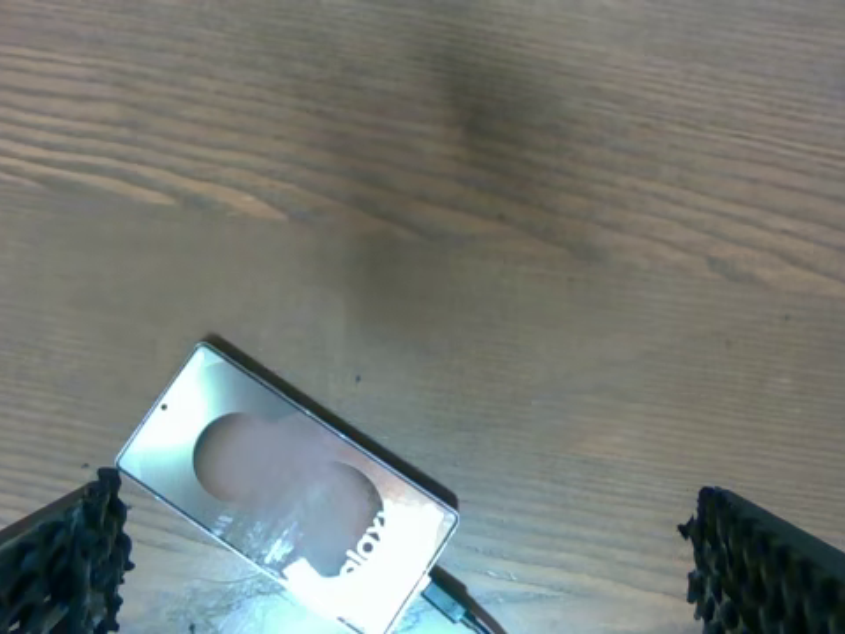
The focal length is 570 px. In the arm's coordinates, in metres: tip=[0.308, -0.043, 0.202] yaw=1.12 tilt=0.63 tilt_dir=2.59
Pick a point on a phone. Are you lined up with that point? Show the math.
Phone: at (236, 451)
Spot straight below the gripper: (392, 450)
Offset right in the picture ≈ -0.079 m
Offset up in the picture ≈ -0.002 m
Picture right, in the arm's axes = (cos(yaw), sin(yaw)) = (cos(1.12), sin(1.12)) = (0.436, 0.900)
Picture up, in the arm's axes = (-sin(yaw), cos(yaw)) = (-0.900, 0.436)
Move = offset right * picture right + offset up * picture up = -0.079 * (0.436, 0.900) + (-0.002) * (-0.900, 0.436) = (-0.033, -0.072) m
Target = tip + move = (0.308, -0.043) + (-0.033, -0.072) = (0.275, -0.115) m
Distance to move = sqrt((-0.033)^2 + (-0.072)^2) = 0.079 m
Lined up (within 0.02 m)? 0.079 >= 0.02, so no
